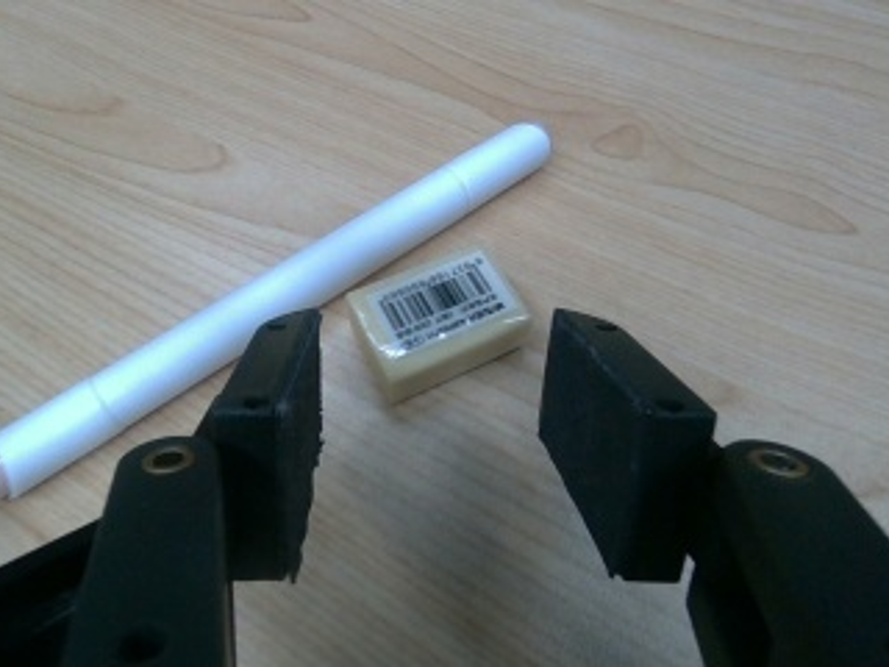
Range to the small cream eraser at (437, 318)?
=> The small cream eraser at (437, 318) sits about 5 inches away.
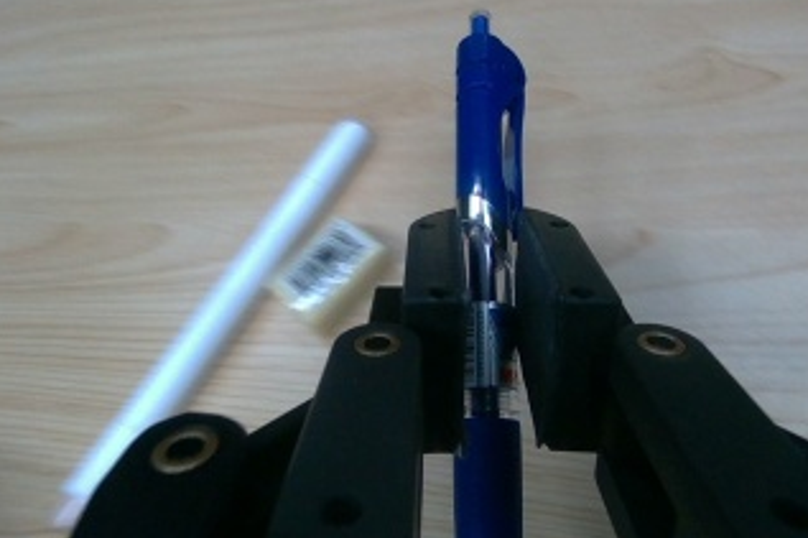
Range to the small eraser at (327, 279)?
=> The small eraser at (327, 279) sits about 6 inches away.
